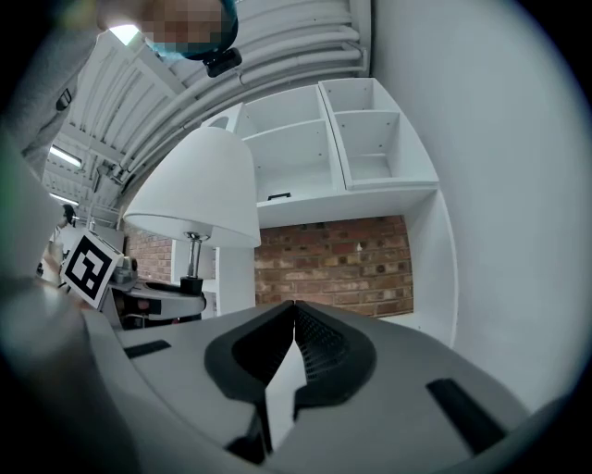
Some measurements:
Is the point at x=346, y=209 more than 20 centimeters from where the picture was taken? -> yes
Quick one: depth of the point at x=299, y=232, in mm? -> 680 millimeters
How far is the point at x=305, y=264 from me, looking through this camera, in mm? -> 645 millimeters
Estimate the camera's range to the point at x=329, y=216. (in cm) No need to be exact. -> 53 centimeters
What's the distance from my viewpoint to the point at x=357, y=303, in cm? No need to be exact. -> 56 centimeters
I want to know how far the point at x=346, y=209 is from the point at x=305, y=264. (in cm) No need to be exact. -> 32 centimeters
